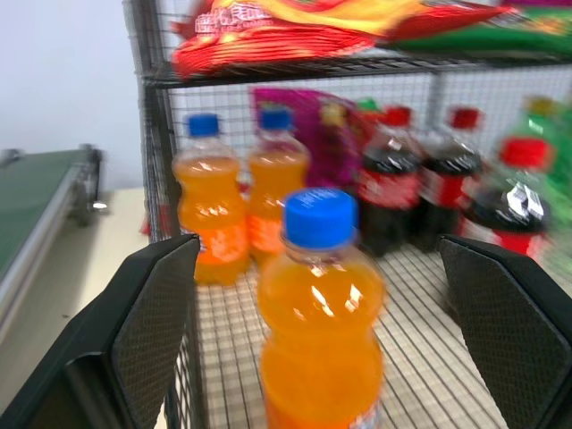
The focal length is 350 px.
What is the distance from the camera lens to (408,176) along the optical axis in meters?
0.34

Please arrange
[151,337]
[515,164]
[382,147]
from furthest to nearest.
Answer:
[382,147] > [515,164] > [151,337]

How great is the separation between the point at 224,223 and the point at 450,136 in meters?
0.24

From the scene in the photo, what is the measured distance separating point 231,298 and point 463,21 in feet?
0.92

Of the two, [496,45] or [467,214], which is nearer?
[496,45]

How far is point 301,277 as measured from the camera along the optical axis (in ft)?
0.47

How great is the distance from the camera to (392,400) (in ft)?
0.79

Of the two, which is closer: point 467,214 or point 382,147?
point 467,214

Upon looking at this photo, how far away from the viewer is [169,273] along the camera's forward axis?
3.14 inches

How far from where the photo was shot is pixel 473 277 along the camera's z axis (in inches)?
3.33

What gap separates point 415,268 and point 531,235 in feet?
0.46

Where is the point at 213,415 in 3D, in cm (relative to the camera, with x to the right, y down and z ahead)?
(-4.8, 13.2, 23.2)

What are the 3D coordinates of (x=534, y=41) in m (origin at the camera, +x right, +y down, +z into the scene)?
(0.112, -0.078, 0.157)

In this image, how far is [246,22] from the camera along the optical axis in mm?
139

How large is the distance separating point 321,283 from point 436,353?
0.19m

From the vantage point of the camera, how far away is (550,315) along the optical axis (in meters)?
0.06

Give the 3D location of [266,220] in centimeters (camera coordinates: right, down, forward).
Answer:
(-1.8, 0.5, 33.3)

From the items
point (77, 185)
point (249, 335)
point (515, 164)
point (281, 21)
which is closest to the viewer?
point (281, 21)

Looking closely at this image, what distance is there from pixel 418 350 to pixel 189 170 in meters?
0.24

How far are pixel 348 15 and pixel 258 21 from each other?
0.06 m

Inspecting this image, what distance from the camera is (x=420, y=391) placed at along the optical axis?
9.69 inches

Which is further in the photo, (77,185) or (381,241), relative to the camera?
(77,185)

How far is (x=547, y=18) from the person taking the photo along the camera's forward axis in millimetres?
150
